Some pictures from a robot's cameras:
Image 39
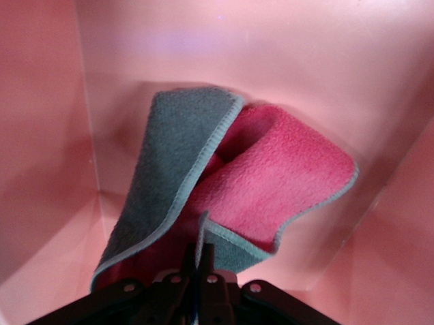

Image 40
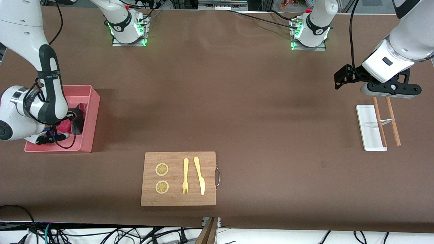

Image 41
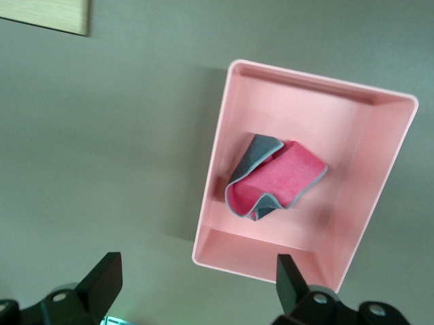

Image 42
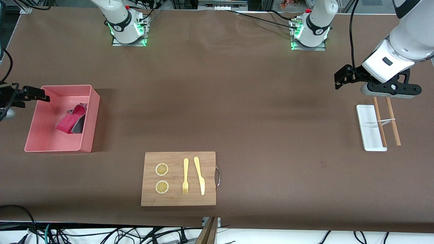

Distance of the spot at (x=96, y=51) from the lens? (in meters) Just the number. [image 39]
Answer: 0.148
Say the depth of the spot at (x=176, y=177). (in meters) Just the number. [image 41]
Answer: 0.500
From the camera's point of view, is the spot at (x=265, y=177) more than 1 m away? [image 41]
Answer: no
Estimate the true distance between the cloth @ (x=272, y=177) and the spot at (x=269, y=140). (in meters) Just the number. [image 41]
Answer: 0.065
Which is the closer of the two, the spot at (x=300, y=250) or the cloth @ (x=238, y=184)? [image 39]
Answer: cloth @ (x=238, y=184)
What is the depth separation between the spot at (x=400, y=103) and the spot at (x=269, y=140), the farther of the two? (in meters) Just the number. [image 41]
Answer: 0.084
